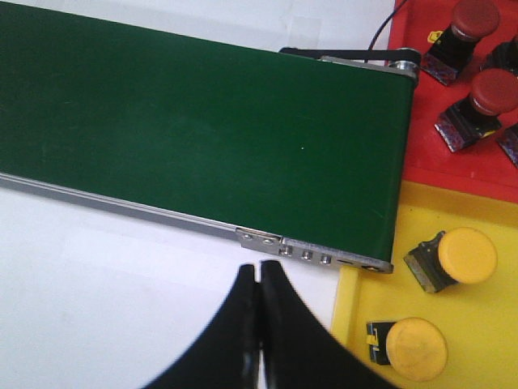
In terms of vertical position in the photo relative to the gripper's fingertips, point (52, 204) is further up.
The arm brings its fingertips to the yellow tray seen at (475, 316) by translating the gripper 17 cm to the right, 14 cm down and 17 cm forward.
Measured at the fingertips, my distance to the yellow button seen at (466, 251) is 21 cm.
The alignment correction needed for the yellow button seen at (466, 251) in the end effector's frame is 14 cm to the right and 7 cm down.
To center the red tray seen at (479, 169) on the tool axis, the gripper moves 20 cm to the right and 4 cm down.
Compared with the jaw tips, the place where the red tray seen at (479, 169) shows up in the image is higher.
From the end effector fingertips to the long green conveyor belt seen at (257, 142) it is 20 cm.
